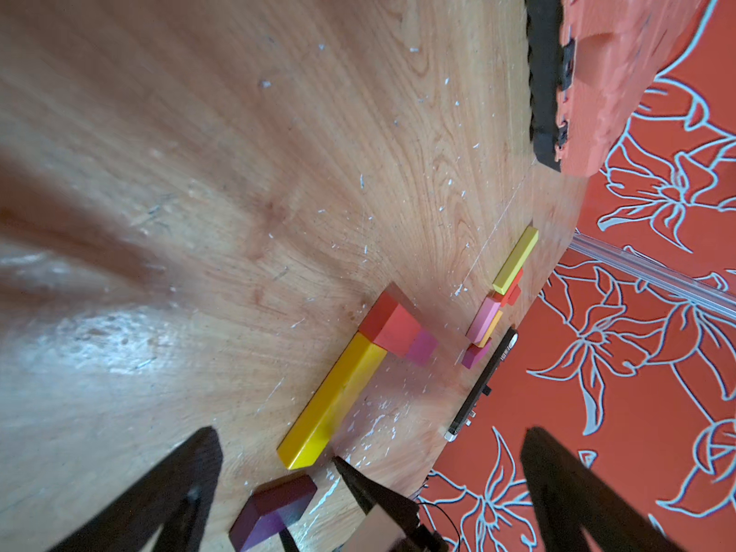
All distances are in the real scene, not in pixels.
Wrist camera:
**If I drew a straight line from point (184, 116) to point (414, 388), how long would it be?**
approx 13.4 inches

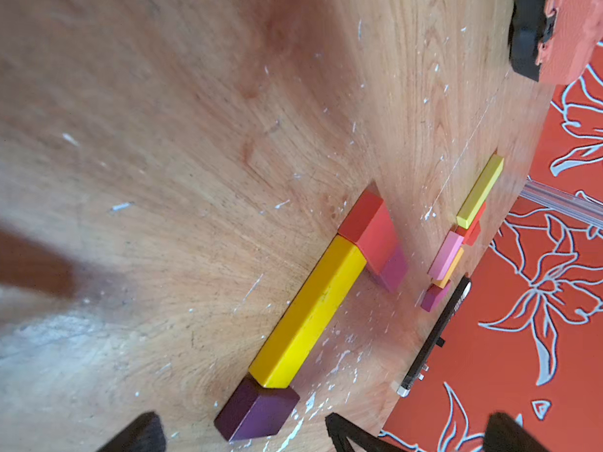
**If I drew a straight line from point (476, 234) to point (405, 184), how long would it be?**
approx 12.3 inches

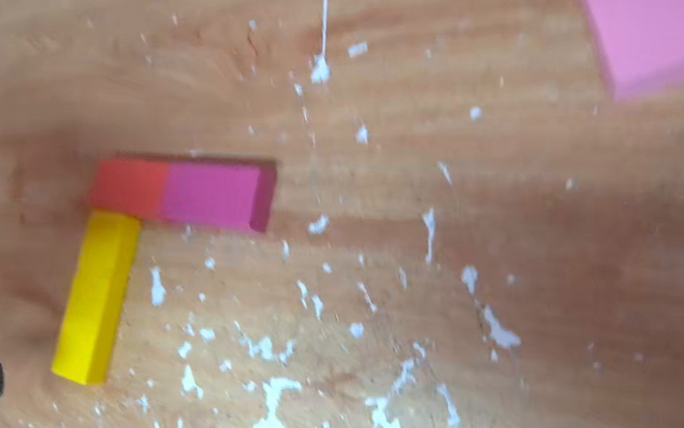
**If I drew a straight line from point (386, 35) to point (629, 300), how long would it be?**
approx 6.0 inches

